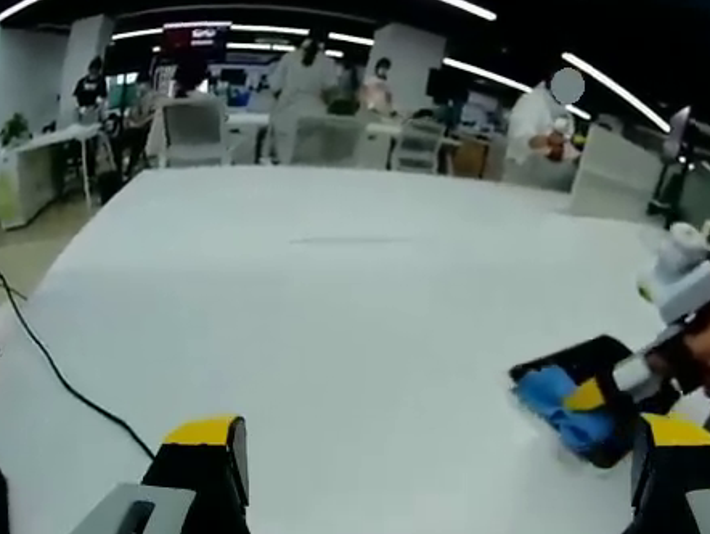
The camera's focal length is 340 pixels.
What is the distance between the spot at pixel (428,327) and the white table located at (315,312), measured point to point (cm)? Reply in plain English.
Straight-line distance, the spot at pixel (428,327) to the white table located at (315,312): 14 centimetres.
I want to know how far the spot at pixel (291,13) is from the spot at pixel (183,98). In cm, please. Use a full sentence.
The straight-line distance between the spot at pixel (291,13) and the spot at pixel (183,98) is 447 centimetres.
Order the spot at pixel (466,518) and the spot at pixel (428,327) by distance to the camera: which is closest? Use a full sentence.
Comparing how far the spot at pixel (466,518) and the spot at pixel (428,327) are from the camera, the nearer is the spot at pixel (466,518).
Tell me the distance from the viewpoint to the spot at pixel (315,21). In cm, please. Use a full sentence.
The distance from the camera to the spot at pixel (315,21) comes out to 487 centimetres.
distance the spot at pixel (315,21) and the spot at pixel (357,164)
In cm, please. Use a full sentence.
The spot at pixel (357,164) lies at a distance from the spot at pixel (315,21) of about 478 centimetres.
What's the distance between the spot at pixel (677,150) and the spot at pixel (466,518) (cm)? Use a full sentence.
The vector from the spot at pixel (677,150) to the spot at pixel (466,518) has a length of 233 centimetres.
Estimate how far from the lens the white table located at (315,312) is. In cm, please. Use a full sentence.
The white table located at (315,312) lies at roughly 42 centimetres from the camera.
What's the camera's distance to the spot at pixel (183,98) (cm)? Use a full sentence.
The distance from the camera to the spot at pixel (183,98) comes out to 165 centimetres.
